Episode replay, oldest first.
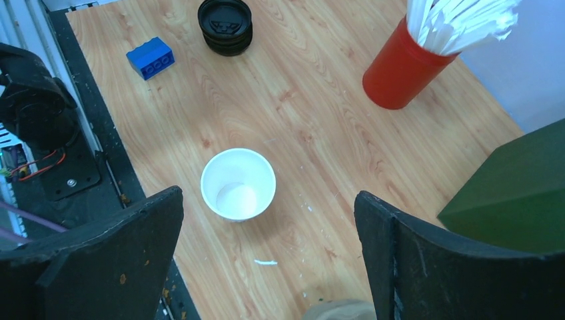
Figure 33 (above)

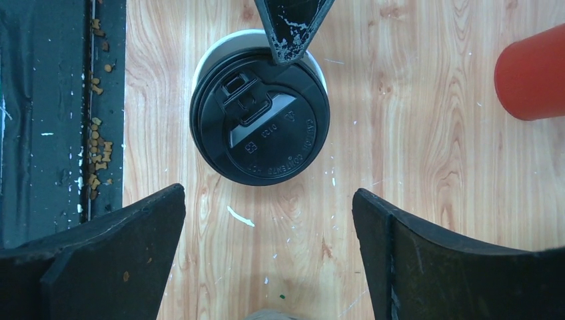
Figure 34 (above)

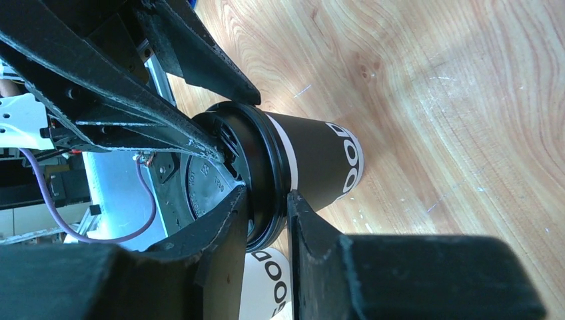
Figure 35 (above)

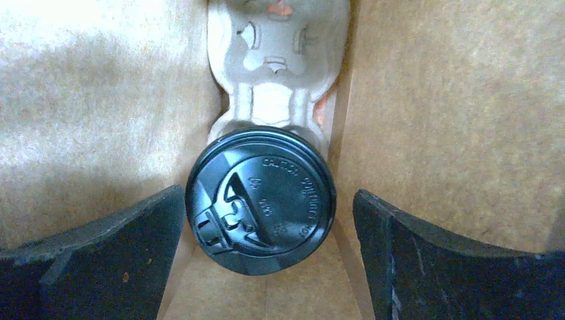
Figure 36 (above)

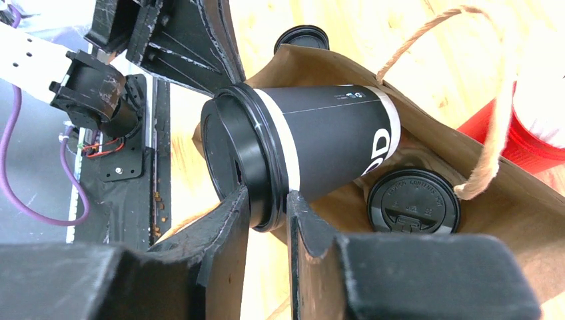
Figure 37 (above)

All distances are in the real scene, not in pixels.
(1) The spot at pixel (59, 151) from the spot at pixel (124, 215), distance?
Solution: Around 175 mm, point to point.
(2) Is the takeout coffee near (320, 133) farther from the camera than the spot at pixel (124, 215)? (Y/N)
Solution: N.
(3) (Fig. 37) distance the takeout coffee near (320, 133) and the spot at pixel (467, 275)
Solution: Estimated: 124 mm.
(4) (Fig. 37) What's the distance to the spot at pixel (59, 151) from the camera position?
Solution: Roughly 487 mm.
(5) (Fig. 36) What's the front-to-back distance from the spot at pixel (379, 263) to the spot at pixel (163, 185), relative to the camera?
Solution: Roughly 59 mm.
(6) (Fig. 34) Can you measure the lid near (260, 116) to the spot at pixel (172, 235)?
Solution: roughly 83 mm
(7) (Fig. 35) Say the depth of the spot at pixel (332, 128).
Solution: Its depth is about 205 mm.
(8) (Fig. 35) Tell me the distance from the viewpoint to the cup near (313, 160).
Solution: Around 162 mm.
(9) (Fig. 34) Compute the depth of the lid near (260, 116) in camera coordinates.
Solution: Roughly 175 mm.
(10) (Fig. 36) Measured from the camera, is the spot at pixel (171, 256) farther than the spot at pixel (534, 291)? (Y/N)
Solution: Y.
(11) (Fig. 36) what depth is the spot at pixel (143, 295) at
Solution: The depth is 106 mm.
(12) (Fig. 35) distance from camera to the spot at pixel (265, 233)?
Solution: I'd estimate 148 mm.
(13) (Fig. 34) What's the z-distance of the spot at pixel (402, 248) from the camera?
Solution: 88 mm from the camera.
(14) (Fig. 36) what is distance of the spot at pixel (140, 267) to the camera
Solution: 103 mm or so.
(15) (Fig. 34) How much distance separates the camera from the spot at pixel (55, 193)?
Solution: I'd say 253 mm.
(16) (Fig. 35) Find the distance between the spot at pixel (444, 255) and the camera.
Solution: About 33 mm.
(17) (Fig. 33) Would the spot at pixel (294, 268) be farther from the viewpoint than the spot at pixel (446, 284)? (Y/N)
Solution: Y.
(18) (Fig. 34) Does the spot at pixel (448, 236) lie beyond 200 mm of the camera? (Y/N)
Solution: N.
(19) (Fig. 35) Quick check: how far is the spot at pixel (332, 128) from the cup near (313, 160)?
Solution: Straight line: 52 mm.
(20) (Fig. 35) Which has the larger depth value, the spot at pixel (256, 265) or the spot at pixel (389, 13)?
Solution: I think the spot at pixel (256, 265).
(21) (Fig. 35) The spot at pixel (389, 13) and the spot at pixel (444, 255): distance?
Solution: About 213 mm, straight-line.
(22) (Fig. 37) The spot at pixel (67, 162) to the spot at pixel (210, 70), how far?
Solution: It comes to 425 mm.
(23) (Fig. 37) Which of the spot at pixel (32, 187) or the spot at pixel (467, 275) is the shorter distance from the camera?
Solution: The spot at pixel (467, 275) is in front.
